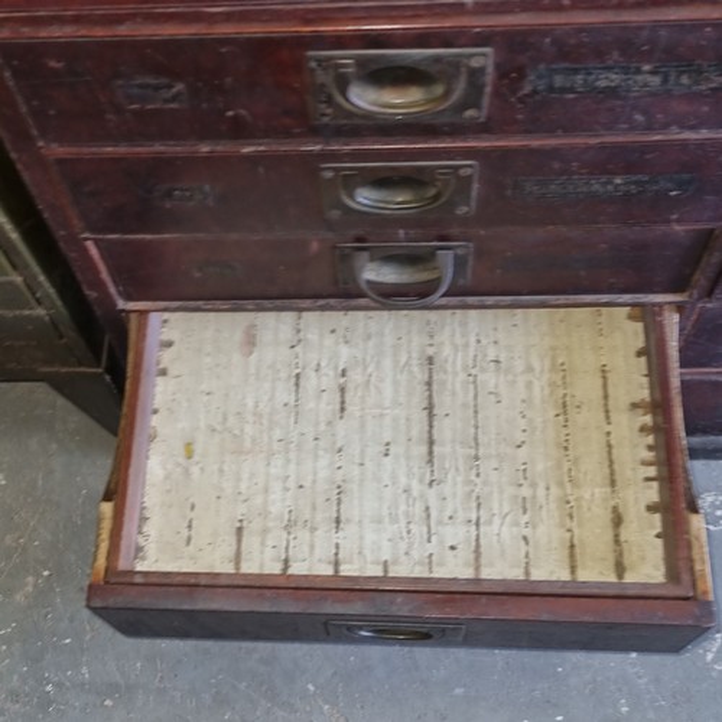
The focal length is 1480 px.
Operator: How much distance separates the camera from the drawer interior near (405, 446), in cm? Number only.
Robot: 104.1
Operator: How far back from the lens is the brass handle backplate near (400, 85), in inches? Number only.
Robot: 33.8
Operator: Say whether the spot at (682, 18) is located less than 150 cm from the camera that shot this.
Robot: yep
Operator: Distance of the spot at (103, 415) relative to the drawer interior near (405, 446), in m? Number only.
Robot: 0.359
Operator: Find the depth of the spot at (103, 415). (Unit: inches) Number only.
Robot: 50.9
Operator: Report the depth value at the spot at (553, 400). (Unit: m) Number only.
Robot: 1.047
